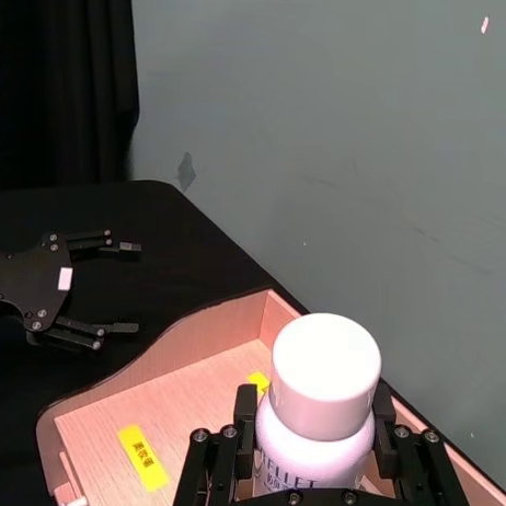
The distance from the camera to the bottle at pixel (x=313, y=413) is 0.126 m.
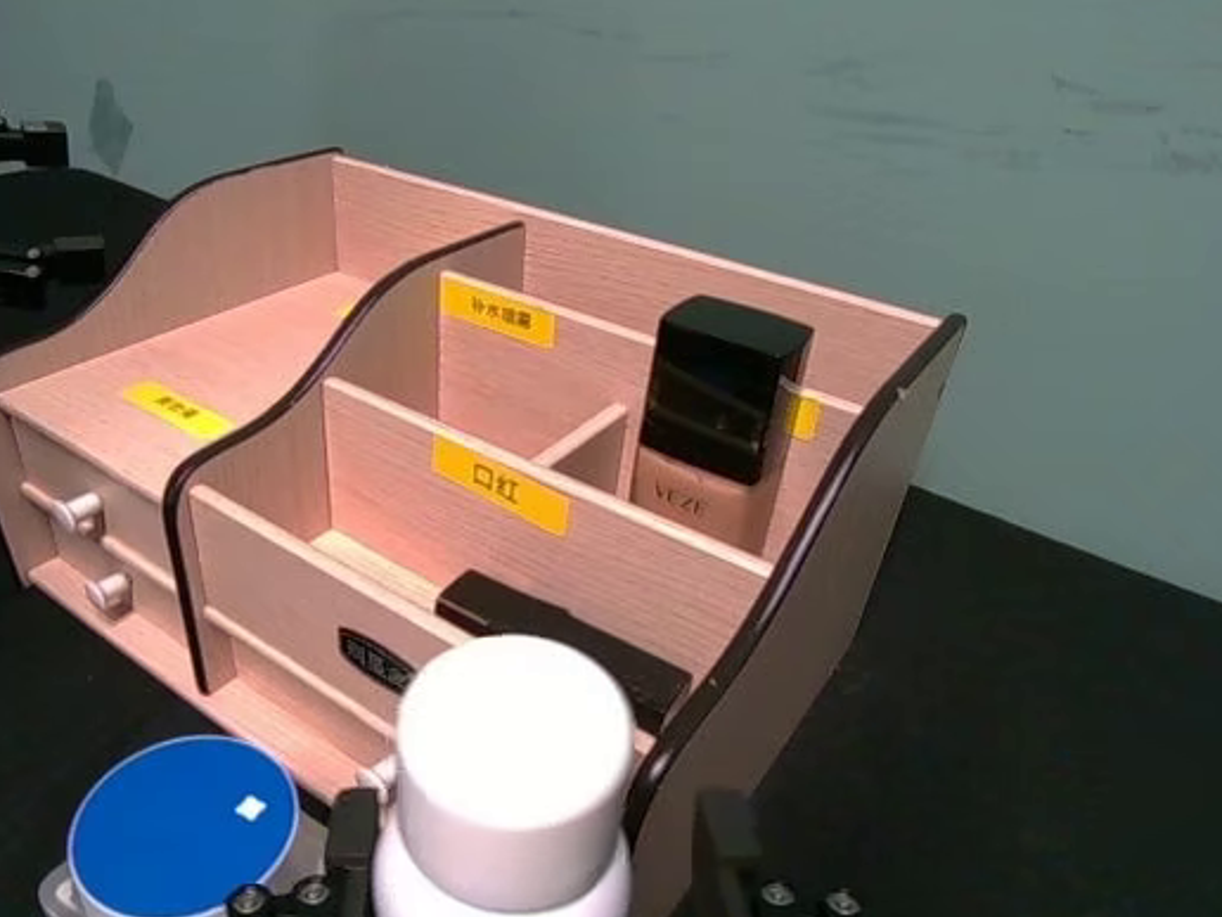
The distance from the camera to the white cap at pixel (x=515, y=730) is 0.149 m.
